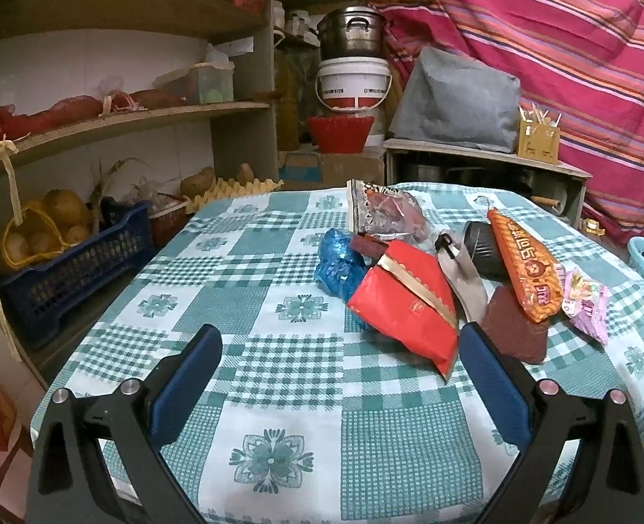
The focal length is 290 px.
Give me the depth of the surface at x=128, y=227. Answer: 44.5 centimetres
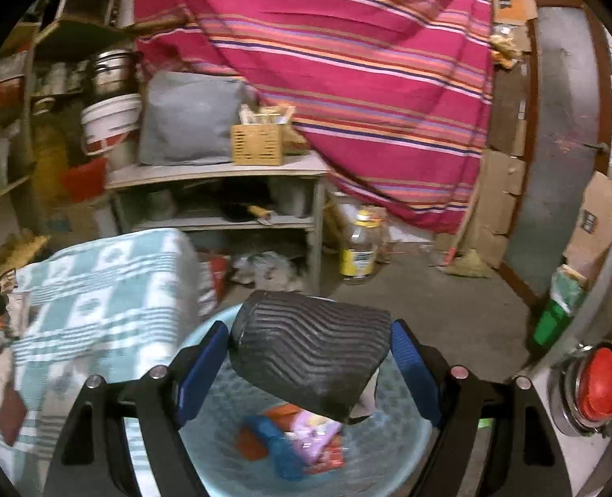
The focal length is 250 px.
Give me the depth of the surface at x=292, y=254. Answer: 103.9 centimetres
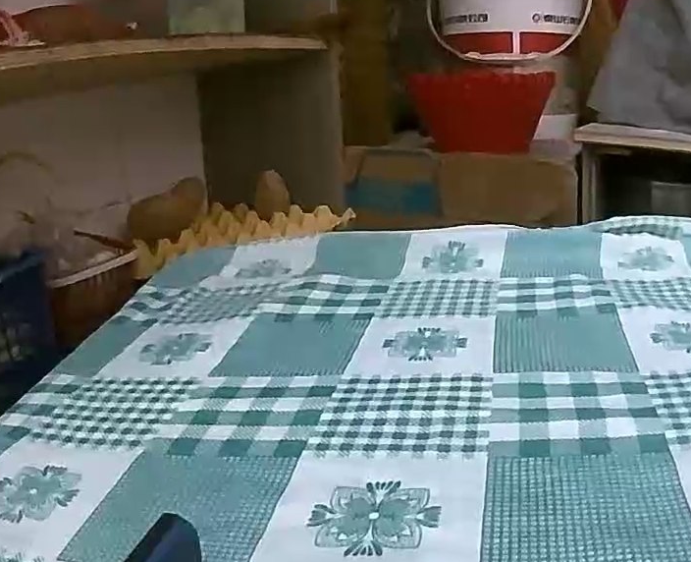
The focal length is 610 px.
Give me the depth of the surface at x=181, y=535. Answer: 10.3 centimetres
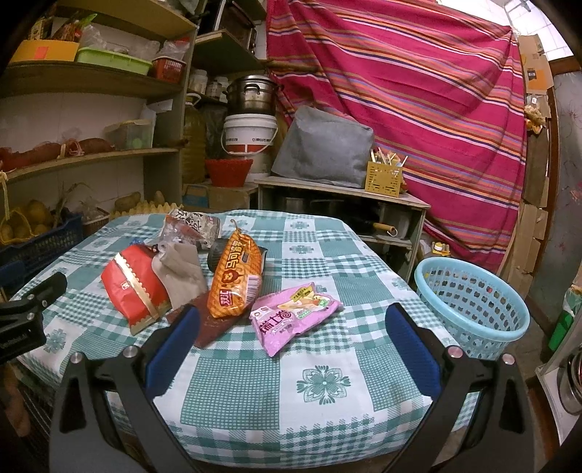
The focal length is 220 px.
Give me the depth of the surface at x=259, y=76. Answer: 94.8 centimetres
